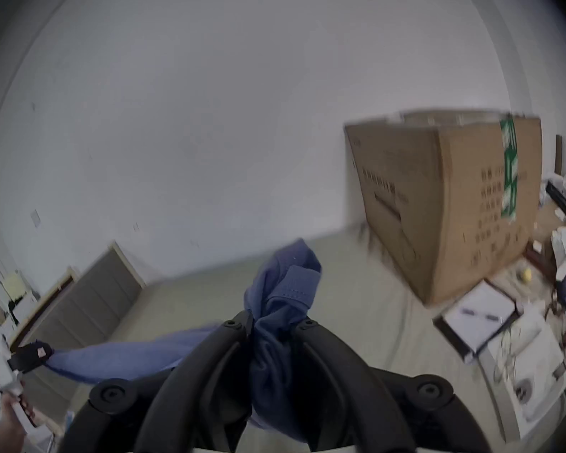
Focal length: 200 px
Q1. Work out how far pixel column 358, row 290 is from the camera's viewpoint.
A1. 24.7 in

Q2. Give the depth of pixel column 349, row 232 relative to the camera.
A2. 37.5 in

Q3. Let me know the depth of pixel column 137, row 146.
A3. 31.9 in

